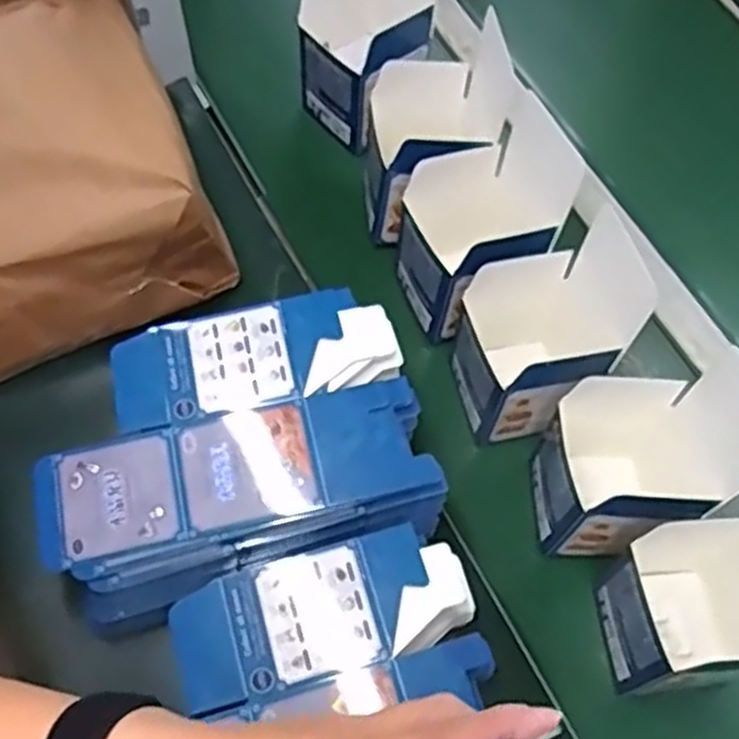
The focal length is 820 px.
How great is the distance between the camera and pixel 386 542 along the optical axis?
20.77 inches

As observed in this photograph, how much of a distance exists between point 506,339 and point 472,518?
145 mm

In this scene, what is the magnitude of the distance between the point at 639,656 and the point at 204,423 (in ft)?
1.057

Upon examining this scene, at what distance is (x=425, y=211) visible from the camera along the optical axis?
65.6 centimetres

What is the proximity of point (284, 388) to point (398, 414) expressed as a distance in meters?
0.081

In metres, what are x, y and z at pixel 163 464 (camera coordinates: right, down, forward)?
(-0.136, 0.063, 0.541)

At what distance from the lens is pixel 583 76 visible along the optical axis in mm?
897

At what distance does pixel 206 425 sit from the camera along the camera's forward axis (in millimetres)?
558

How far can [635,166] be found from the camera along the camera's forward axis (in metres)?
0.904

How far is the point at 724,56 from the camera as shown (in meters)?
0.841

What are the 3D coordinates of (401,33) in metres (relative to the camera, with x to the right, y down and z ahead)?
(0.027, -0.272, 0.684)

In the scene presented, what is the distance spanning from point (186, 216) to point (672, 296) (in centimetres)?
39.4

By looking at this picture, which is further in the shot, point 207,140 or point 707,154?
point 707,154

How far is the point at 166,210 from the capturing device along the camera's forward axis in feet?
1.936

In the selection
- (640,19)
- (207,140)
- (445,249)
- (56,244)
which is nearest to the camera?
(56,244)

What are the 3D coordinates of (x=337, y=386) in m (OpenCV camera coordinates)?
(-0.022, 0.012, 0.571)

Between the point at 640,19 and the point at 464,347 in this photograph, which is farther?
the point at 640,19

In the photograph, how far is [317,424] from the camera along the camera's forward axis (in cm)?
54.9

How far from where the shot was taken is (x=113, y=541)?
52.3 cm

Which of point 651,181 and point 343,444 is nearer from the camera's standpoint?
point 343,444

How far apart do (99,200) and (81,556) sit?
0.246 meters

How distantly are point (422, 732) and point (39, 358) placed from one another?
460 millimetres

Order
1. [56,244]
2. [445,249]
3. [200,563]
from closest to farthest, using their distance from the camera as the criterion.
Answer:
[200,563], [56,244], [445,249]
